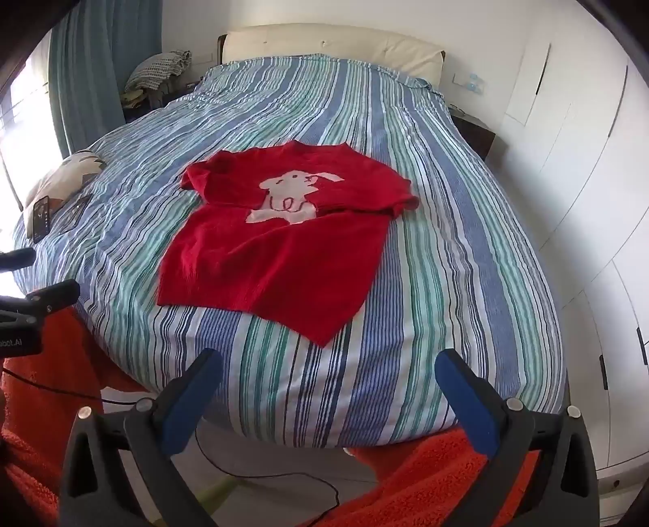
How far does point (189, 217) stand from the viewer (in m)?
0.40

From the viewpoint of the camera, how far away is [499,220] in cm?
47.3

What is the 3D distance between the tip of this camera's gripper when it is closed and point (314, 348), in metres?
0.16

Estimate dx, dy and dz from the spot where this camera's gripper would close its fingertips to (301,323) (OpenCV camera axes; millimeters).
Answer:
(-28, 16, 164)

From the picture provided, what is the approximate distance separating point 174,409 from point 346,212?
0.40 metres

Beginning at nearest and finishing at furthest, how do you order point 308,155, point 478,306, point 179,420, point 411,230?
point 179,420 < point 478,306 < point 411,230 < point 308,155

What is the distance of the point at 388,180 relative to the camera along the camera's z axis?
48.7 centimetres

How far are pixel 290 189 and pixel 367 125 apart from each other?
543mm

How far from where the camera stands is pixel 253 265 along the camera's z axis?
12.81 inches

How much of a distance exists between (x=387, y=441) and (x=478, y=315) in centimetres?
22.9

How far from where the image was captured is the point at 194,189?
463 millimetres

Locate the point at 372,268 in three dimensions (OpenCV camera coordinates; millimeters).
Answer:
(68, -15, 353)

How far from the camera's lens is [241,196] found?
43.0cm

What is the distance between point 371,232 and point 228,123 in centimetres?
73.5

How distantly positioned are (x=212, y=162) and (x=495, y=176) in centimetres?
202.9

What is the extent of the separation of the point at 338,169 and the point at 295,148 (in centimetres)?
13.8

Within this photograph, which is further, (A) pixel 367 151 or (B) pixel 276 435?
(A) pixel 367 151

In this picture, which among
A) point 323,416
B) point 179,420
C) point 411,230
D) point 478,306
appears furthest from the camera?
point 411,230

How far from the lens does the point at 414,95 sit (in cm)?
116.1

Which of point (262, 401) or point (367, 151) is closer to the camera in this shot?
point (262, 401)

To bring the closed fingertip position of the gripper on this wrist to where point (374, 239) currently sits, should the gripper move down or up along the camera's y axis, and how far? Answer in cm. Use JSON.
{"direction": "up", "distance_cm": 9.8}

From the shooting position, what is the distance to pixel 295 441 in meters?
0.30

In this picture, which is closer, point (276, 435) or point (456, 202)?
point (276, 435)

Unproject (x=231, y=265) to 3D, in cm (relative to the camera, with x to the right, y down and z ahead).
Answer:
(-12.5, -1.7, 31.9)

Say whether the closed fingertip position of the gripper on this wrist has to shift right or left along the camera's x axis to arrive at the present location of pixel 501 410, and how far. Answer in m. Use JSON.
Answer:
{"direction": "right", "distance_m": 0.058}

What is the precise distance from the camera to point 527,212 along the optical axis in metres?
1.16

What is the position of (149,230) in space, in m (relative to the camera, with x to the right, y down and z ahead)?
(-0.333, -0.092, 0.385)
